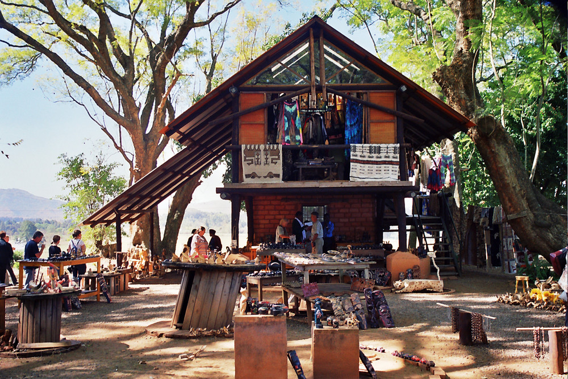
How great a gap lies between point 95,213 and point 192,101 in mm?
13964

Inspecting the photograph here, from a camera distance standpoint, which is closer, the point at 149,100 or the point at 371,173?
the point at 371,173

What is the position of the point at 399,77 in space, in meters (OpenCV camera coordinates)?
(3.22, -3.11, 14.24)

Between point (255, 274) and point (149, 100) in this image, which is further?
point (149, 100)

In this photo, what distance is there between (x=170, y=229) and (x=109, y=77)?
688cm

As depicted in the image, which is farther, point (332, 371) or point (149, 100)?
point (149, 100)

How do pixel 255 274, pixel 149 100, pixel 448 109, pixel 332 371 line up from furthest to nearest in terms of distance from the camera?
1. pixel 149 100
2. pixel 448 109
3. pixel 255 274
4. pixel 332 371

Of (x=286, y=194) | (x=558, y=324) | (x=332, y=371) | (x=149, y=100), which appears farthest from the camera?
(x=149, y=100)

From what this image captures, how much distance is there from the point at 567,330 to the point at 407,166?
33.6 ft

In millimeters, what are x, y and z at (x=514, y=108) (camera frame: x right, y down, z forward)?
(9189, -3232, 20375)

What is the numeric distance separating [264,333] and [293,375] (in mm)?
833

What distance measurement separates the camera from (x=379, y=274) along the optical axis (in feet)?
46.4

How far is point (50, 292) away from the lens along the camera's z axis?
722 cm

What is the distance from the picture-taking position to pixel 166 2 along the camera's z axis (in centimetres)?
2169

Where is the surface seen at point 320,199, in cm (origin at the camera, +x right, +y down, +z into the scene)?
(132, 35, 1850)

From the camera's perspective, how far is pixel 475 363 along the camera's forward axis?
6.25 m

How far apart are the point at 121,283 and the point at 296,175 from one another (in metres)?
5.91

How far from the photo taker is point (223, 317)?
26.4 ft

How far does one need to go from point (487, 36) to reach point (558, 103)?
25.5 ft

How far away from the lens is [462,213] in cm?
2058

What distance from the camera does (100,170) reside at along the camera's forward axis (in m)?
26.3

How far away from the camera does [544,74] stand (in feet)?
43.9

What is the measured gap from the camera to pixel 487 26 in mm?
14727
